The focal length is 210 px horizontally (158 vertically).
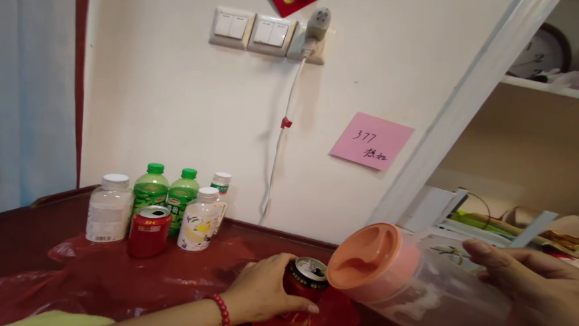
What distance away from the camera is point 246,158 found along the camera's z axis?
1.745 feet

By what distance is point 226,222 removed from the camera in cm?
55.5

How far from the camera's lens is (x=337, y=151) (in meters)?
0.538

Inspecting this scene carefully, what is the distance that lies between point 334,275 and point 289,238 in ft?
1.041

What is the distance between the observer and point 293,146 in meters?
0.534

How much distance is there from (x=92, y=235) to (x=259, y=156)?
1.346 ft

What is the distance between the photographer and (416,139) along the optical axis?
540 millimetres

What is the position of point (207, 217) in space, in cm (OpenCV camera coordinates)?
(-16.0, 14.1, 37.6)

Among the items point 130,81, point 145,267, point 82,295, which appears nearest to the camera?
point 82,295

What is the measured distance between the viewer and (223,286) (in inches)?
12.89

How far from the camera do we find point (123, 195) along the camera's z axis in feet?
1.121

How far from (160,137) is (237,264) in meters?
0.450

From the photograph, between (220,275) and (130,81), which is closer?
(220,275)

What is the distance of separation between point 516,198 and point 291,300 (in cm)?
158.1

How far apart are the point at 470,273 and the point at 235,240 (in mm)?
414

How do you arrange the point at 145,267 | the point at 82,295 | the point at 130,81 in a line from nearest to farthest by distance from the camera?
the point at 82,295
the point at 145,267
the point at 130,81

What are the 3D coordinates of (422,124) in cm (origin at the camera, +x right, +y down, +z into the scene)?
(29.0, -10.9, 53.5)

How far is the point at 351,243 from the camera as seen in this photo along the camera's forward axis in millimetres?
296

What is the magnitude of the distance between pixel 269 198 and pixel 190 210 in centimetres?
22.4

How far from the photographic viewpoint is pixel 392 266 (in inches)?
8.22

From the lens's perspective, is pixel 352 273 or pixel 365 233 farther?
pixel 365 233

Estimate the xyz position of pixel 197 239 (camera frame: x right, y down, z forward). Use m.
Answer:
(-0.186, 0.204, 0.382)
